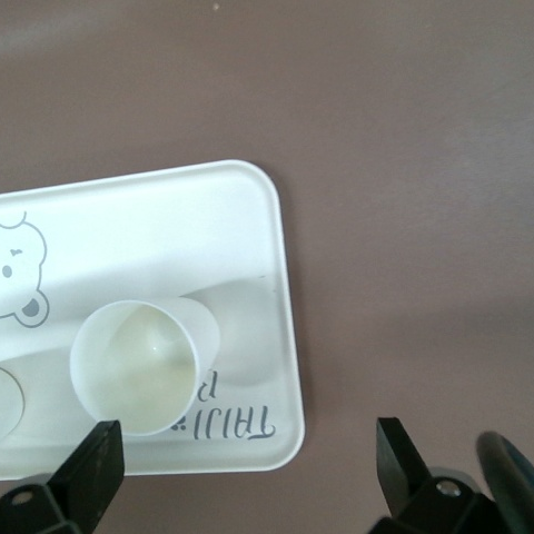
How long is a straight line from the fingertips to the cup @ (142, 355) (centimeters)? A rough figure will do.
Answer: 17
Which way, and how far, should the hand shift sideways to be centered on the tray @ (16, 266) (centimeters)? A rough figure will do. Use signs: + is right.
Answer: -19
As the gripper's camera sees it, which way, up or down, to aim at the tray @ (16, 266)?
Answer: up
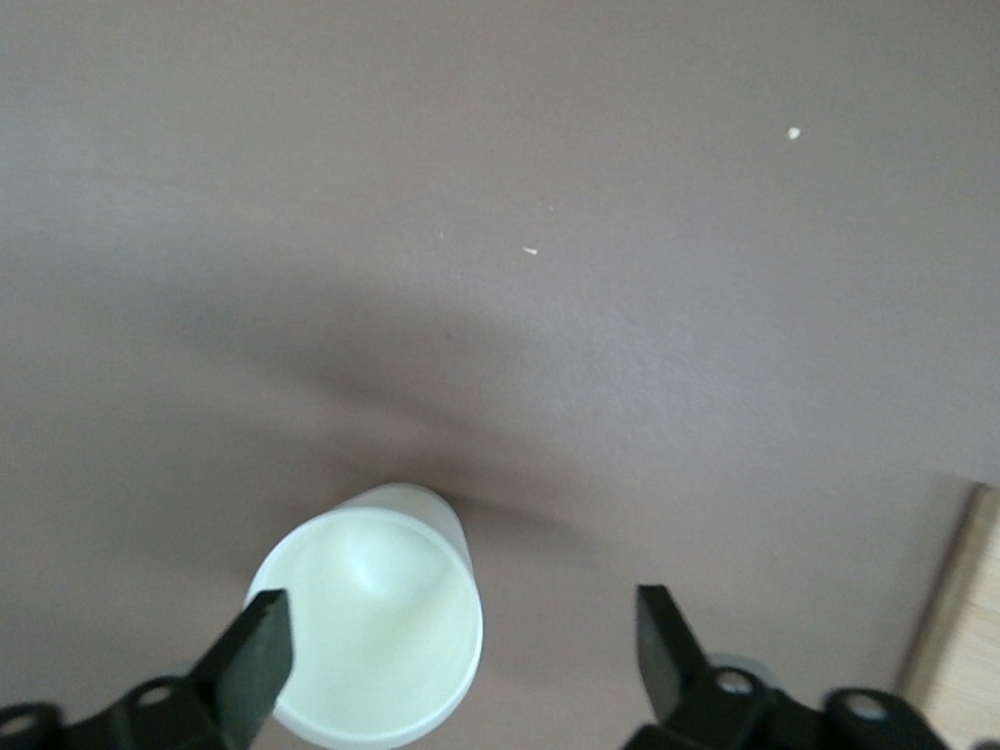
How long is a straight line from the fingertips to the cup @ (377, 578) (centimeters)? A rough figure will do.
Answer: 11
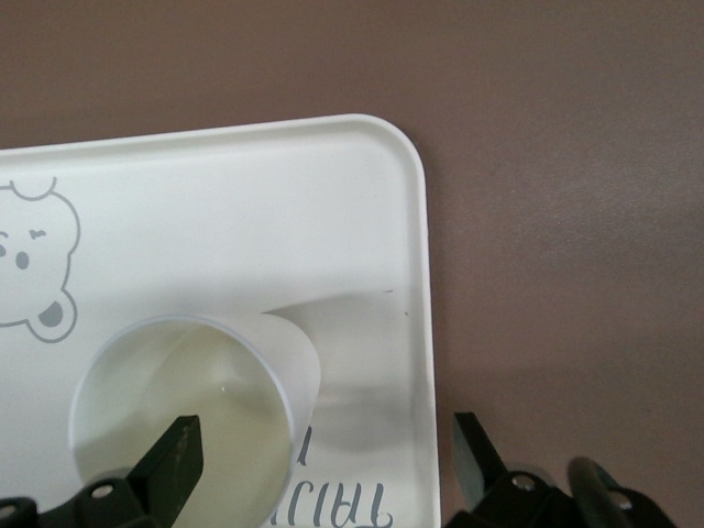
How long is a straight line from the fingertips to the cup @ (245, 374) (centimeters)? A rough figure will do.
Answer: 7
